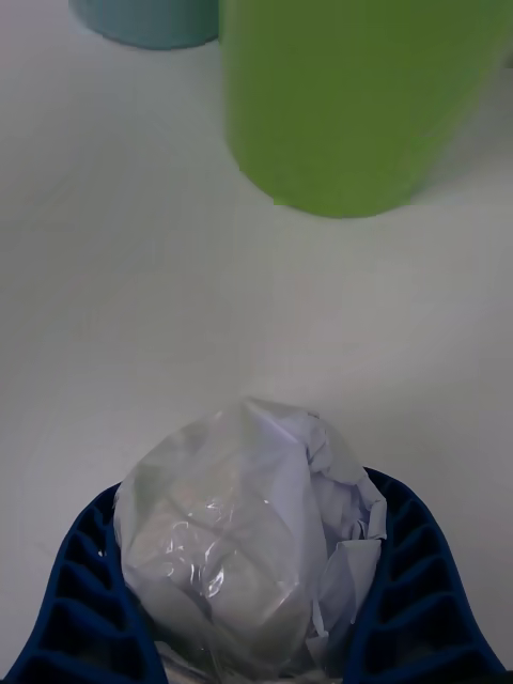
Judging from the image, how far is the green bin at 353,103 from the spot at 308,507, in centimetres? 17.5 cm.
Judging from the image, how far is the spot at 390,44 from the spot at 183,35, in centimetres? 20.6 cm.
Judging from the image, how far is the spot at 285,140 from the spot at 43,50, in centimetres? 21.4 cm.
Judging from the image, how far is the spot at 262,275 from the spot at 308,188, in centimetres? 5.7 cm.
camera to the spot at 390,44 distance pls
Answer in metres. 0.158 m.
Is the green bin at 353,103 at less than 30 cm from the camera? Yep.
